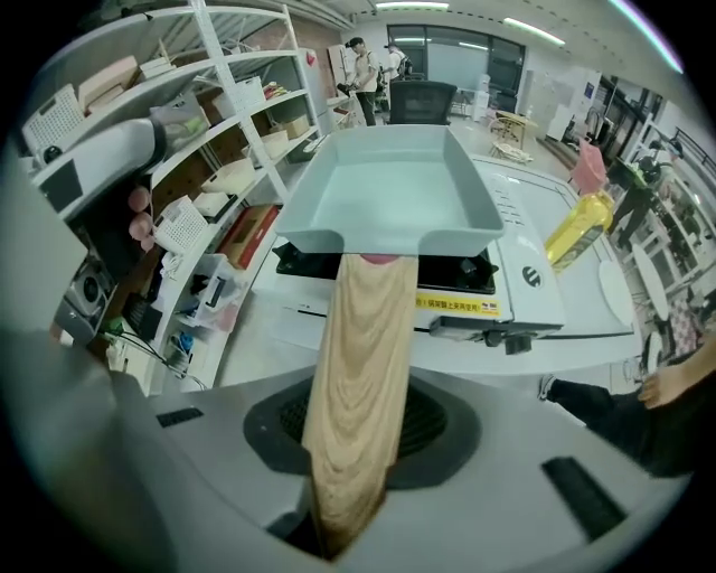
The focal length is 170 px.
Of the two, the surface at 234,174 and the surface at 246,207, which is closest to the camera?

the surface at 234,174

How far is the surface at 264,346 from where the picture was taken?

0.992 m

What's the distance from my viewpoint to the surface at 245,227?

1.141 m

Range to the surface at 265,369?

0.916 m

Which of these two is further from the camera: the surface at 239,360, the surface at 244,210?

the surface at 244,210

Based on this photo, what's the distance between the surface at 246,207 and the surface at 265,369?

1.334 m

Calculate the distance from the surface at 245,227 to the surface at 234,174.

0.461 m

